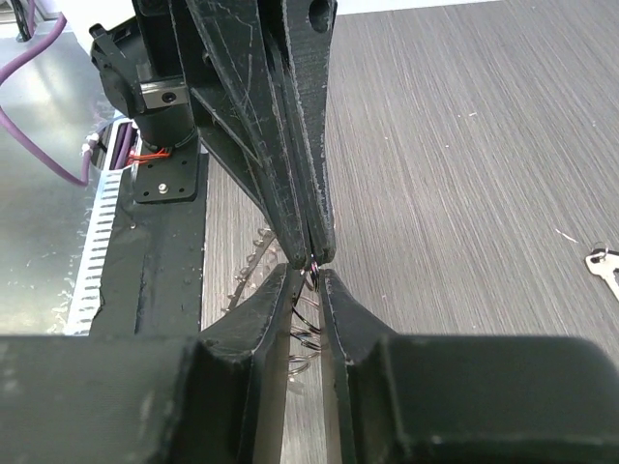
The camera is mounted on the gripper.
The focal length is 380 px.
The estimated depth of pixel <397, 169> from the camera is 0.44 m.
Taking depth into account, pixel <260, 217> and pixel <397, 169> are 0.17 m apart.
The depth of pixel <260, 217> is 0.41 m.
